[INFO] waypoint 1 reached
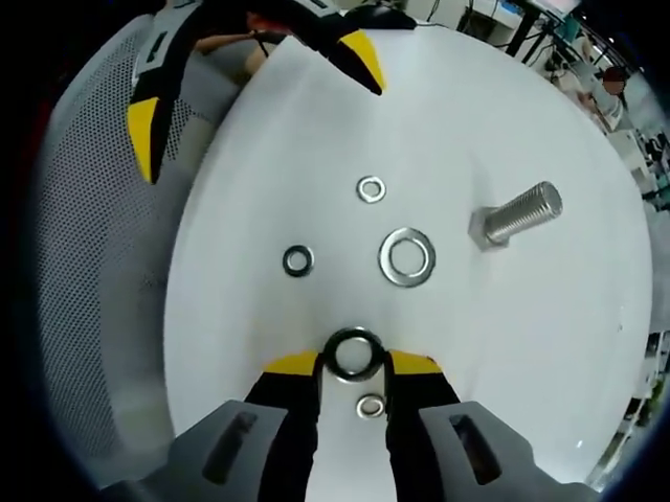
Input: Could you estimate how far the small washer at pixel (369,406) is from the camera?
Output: approximately 0.121m
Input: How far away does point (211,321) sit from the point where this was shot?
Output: approximately 0.131m
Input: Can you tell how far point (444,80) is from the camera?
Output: approximately 0.164m
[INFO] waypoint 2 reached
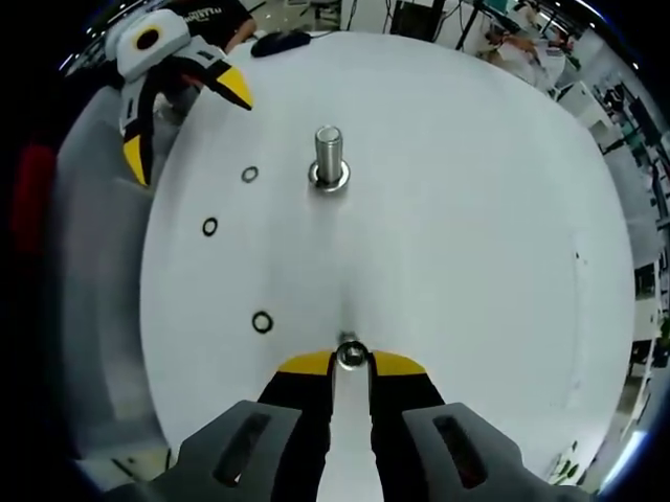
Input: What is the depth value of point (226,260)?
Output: approximately 0.183m
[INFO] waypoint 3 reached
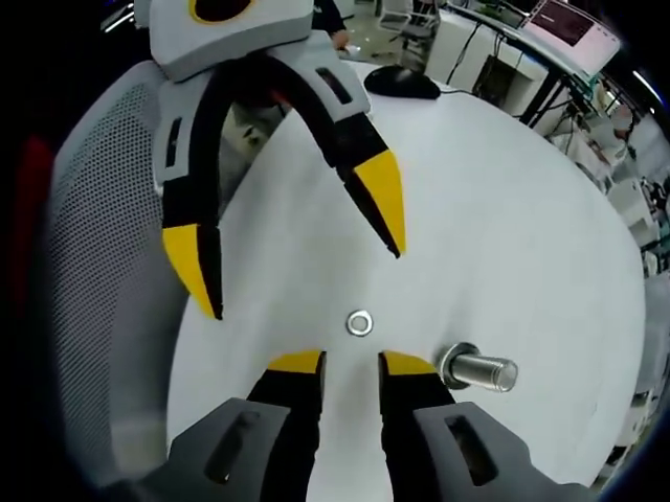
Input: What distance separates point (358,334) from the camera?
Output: approximately 0.153m
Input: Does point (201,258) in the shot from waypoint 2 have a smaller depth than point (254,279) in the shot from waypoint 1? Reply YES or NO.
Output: NO
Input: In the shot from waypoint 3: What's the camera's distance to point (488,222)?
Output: approximately 0.186m
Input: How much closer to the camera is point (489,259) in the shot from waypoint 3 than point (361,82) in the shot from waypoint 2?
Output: 0.062m
